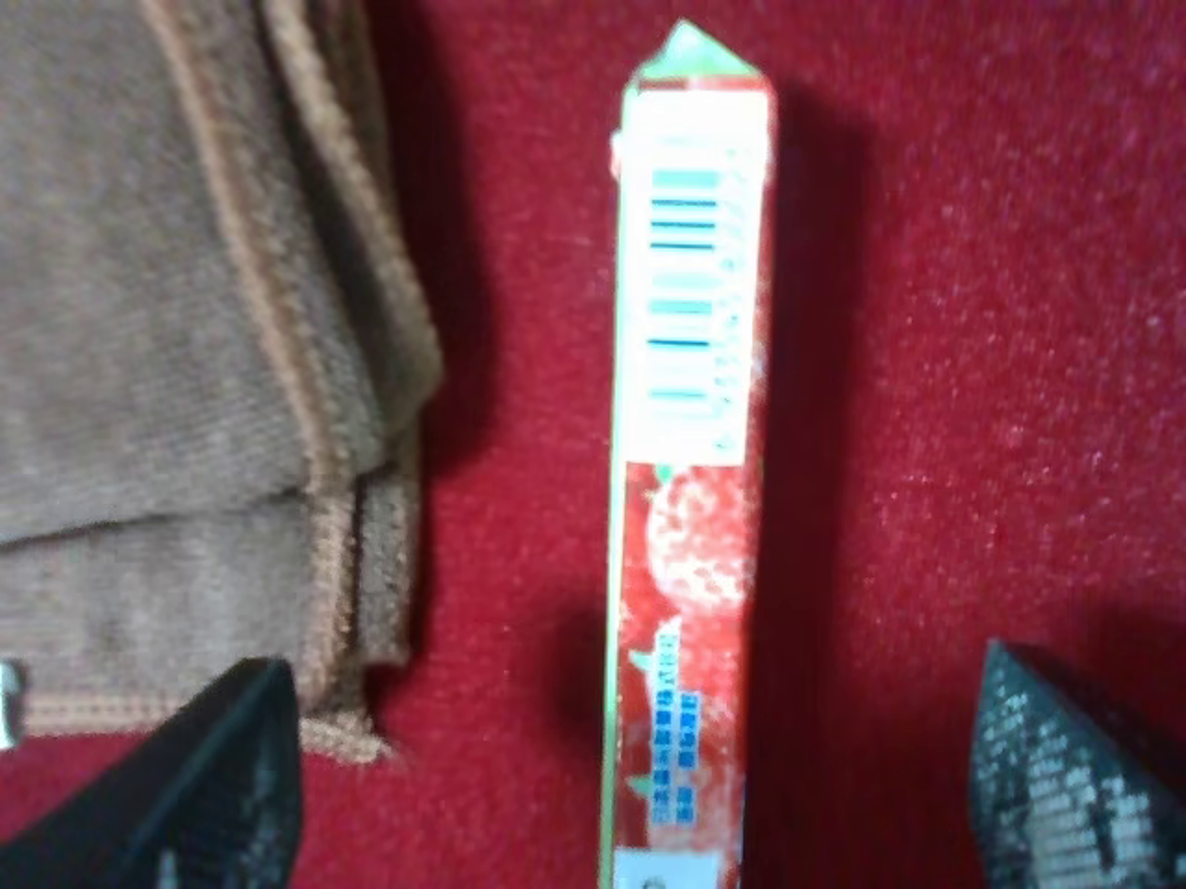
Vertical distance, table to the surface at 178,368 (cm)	3
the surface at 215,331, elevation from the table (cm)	3
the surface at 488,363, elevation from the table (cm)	0
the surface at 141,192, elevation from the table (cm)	3
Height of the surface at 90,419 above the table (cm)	3
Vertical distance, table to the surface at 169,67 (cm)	3
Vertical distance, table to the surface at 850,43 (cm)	0
